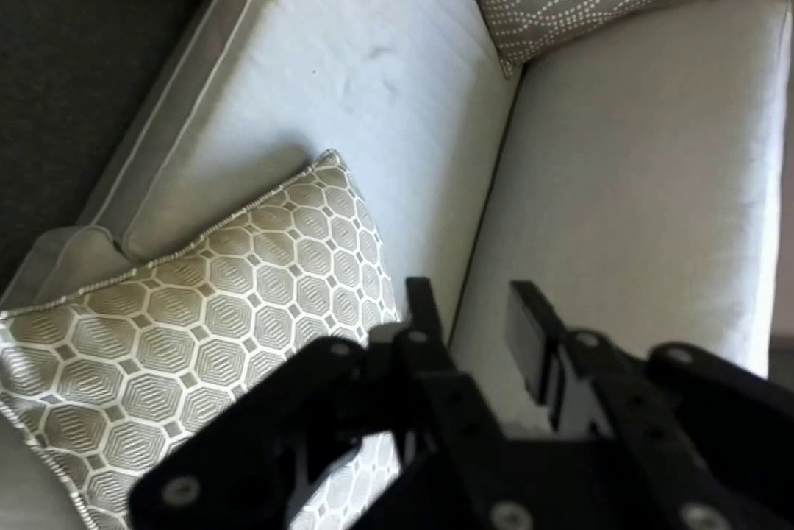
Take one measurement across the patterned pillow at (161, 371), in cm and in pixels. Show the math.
Actual span ≈ 43.3 cm
Opposite edges: (25, 438), (382, 263)
Apparent span = √((382 − 25)² + (438 − 263)²) = 398 px
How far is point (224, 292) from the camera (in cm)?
54.8
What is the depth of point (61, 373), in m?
0.443
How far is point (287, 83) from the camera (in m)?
0.744
